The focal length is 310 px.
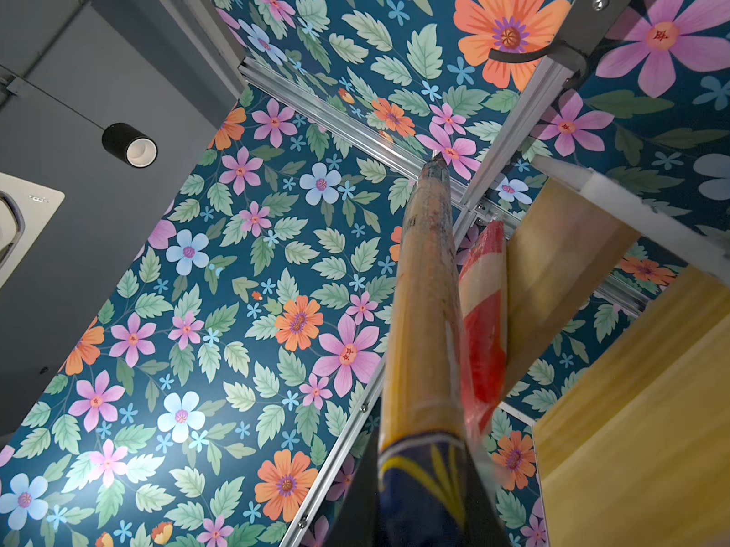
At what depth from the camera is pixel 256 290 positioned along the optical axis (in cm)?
67.5

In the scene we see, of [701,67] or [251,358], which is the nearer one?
[701,67]

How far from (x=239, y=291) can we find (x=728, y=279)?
2.301ft

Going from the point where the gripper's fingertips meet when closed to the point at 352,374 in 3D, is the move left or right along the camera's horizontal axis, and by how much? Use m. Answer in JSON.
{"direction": "left", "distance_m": 0.032}

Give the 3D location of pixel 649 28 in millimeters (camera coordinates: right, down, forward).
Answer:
(216, -176, 196)

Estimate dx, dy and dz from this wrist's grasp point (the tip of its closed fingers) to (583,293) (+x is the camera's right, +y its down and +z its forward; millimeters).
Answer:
(104, -37, 55)

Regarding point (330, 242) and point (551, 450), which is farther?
point (330, 242)

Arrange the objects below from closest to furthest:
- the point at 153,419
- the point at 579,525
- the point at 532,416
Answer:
the point at 579,525 < the point at 532,416 < the point at 153,419

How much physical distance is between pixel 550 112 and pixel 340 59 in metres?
0.321

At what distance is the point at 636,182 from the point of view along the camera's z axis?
322 millimetres

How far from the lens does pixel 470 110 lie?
0.392 m

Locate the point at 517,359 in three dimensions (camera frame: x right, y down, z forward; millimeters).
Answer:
(95, 50, 179)

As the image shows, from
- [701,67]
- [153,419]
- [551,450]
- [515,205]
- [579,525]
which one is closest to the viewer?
[701,67]

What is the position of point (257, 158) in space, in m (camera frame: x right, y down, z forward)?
(-0.224, -0.233, 0.698)

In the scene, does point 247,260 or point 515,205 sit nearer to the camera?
point 515,205

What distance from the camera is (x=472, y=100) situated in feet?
1.229

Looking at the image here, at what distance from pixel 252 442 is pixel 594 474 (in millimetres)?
583

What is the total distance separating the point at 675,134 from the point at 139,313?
89.2 cm

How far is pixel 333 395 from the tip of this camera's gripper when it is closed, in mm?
574

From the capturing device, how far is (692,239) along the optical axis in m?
0.119

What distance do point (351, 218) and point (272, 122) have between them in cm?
26.7

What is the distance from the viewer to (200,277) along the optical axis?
692mm

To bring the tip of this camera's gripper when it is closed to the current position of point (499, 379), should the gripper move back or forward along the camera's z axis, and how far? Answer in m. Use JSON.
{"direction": "forward", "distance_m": 0.084}

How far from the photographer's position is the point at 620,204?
0.125 m

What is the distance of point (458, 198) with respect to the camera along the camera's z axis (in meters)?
0.602

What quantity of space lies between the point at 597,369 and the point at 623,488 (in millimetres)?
130

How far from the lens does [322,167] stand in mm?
678
